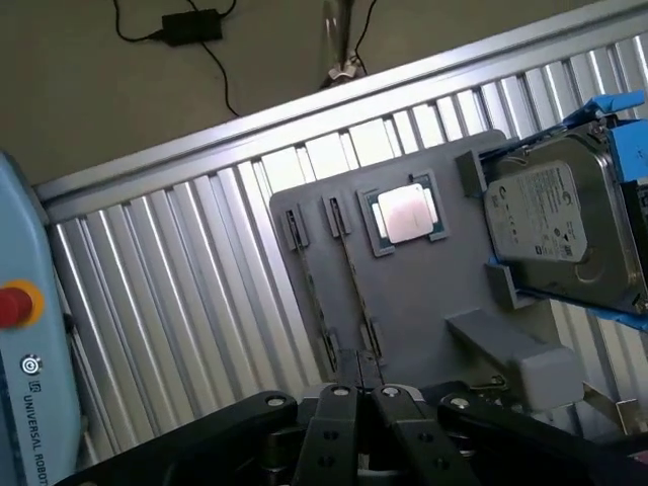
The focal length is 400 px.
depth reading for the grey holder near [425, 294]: 34.0 cm.
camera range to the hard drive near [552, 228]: 24.4 cm.
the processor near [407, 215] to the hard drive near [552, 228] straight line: 10.9 cm.
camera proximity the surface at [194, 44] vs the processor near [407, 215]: The processor near [407, 215].
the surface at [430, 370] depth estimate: 34.3 cm.
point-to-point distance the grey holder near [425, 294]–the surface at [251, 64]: 106.6 cm.
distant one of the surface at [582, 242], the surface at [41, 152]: The surface at [41, 152].
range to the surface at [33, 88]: 119.7 cm.
